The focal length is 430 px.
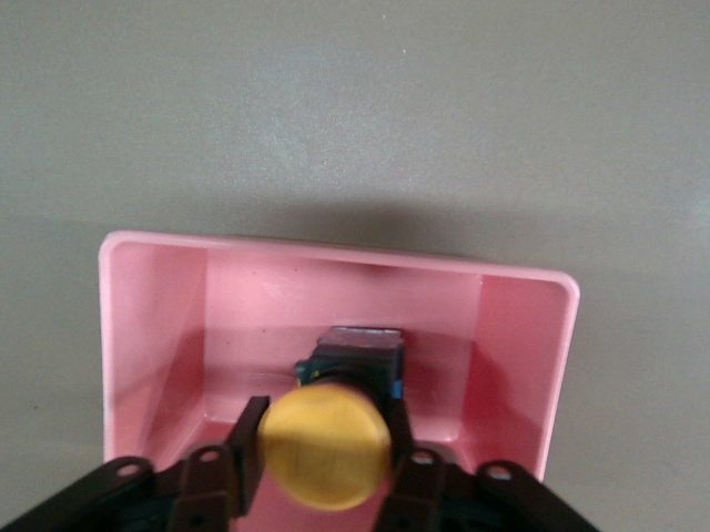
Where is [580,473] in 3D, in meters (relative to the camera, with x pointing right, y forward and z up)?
(0.116, 0.222, -0.108)

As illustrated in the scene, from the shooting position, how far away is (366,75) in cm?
18.7

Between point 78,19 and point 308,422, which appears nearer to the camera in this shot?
point 308,422

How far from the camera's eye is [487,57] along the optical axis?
0.186m

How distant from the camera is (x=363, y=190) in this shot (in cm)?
19.5

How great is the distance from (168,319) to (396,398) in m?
0.092

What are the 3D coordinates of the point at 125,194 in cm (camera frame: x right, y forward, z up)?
(-10.6, 19.4, 3.3)

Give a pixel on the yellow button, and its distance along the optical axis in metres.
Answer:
(327, 444), 0.118 metres

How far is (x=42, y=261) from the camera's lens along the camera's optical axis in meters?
0.199

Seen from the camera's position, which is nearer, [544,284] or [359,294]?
[544,284]

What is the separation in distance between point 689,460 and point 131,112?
0.322 metres

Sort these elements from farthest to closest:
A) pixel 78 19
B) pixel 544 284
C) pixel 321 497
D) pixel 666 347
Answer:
1. pixel 666 347
2. pixel 78 19
3. pixel 544 284
4. pixel 321 497

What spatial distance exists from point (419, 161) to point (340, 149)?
3.6 cm

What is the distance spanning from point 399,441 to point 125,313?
0.093 meters

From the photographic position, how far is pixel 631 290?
8.06 inches

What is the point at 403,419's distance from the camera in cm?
13.9

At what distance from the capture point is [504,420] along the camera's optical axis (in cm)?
17.3

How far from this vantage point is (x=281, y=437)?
12.1 centimetres
